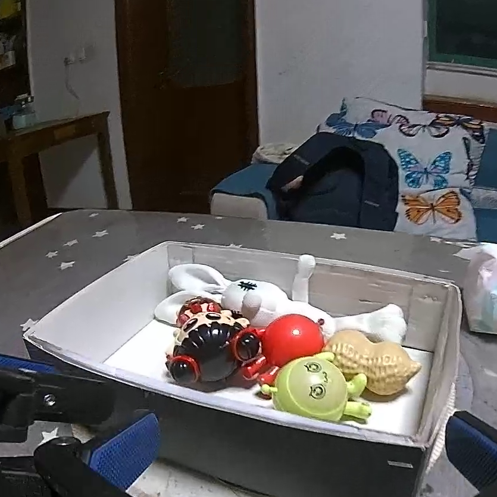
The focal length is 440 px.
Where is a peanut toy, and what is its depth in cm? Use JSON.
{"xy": [374, 366], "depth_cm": 30.9}
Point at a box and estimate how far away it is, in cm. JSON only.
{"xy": [445, 348], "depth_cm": 28.5}
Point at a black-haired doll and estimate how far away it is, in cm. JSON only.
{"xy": [207, 348], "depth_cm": 31.2}
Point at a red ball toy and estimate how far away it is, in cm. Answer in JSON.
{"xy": [296, 336], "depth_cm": 32.6}
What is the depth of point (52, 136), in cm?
194.5
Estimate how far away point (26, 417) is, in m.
0.110
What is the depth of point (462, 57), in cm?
216.7
